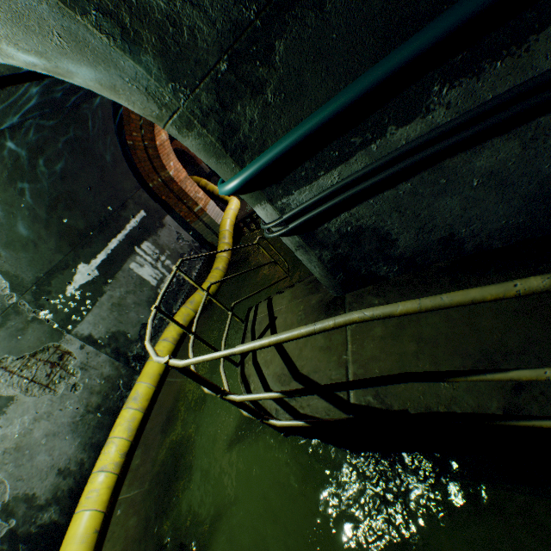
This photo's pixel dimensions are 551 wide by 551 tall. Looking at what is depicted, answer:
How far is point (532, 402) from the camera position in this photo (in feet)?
4.91

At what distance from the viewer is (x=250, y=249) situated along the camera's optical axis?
25.4 feet

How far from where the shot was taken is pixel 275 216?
2.44m

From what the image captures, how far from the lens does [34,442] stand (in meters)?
3.97

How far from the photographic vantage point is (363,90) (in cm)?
155

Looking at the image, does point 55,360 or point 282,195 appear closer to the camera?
point 282,195

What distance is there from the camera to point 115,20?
4.74 ft

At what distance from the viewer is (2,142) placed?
12.9 ft

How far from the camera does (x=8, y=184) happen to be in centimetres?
429

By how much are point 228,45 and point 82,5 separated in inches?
28.5

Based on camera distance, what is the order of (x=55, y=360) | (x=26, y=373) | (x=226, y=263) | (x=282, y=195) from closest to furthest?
1. (x=282, y=195)
2. (x=26, y=373)
3. (x=55, y=360)
4. (x=226, y=263)

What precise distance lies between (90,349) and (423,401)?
5.54 metres

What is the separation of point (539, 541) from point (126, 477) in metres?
5.03

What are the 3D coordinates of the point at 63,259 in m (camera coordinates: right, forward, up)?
(-4.04, 5.25, 0.30)

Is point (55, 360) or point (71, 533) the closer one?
point (71, 533)

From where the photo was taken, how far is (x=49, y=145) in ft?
15.7

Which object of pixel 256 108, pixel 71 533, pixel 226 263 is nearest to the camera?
pixel 256 108

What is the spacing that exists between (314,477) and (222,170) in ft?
10.5

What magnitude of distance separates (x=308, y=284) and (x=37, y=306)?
4650mm

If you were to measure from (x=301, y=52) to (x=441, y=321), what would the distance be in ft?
6.72

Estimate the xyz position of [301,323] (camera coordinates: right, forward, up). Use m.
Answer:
(0.30, 3.14, -0.55)

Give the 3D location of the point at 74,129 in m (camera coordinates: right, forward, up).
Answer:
(-3.81, 5.22, 2.76)

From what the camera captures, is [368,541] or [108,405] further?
[108,405]
